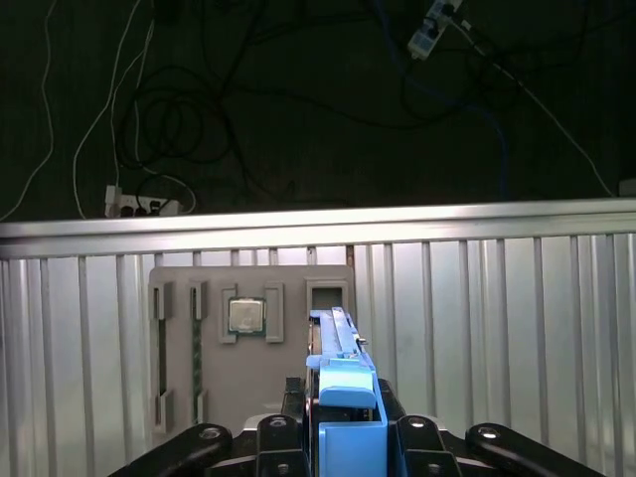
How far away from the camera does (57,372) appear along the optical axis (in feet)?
1.333

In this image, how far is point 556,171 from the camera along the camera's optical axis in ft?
4.205

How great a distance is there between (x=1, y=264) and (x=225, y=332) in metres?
0.247

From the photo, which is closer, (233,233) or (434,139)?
(233,233)

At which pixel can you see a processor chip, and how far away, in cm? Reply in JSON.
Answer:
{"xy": [245, 316], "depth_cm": 38.9}

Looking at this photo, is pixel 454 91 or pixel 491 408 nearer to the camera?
pixel 491 408

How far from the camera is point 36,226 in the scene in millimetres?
405

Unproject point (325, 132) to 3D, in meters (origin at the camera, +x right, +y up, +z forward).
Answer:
(0.023, 0.356, 1.257)

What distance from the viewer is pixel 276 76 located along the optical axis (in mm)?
1250

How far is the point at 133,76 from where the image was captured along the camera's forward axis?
124.8cm

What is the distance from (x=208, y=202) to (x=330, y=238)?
920mm

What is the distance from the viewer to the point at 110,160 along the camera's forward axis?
1.244 m

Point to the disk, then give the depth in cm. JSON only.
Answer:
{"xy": [343, 382], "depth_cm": 12.3}

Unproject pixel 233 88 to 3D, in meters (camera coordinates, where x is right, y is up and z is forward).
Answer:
(-0.272, 0.494, 1.249)

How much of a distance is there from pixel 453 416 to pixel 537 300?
0.499ft

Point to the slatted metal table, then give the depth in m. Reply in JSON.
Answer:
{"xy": [497, 329], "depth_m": 0.414}

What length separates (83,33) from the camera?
124.9 centimetres

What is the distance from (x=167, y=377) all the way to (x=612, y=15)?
5.491 feet

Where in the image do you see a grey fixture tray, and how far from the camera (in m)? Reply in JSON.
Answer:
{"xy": [180, 369], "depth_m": 0.396}

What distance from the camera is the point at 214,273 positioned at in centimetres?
39.8
